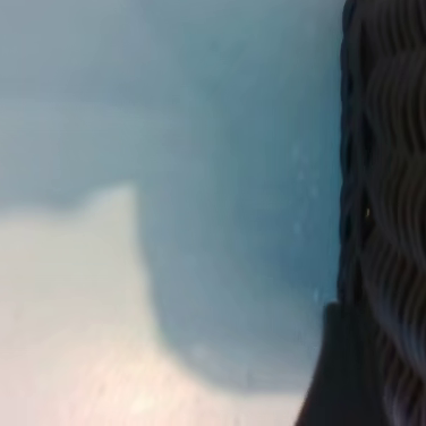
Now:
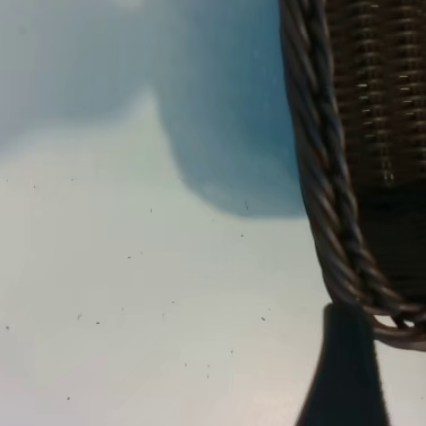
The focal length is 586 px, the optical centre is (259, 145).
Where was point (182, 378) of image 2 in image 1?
out of view
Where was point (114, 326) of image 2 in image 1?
out of view
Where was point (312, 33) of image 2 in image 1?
moved
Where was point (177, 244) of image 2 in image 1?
out of view
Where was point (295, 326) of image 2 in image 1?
out of view
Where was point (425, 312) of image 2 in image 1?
out of view
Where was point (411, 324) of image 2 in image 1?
out of view
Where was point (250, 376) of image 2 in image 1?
out of view
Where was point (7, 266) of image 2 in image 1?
out of view
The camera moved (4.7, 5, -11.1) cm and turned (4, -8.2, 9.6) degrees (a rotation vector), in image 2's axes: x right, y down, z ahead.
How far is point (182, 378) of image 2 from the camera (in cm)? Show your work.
Same point in image 1: out of view, so can't triangulate
Estimated depth ≈ 13.9 cm
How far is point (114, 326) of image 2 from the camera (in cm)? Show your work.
Same point in image 1: out of view, so can't triangulate
Estimated depth ≈ 13.5 cm
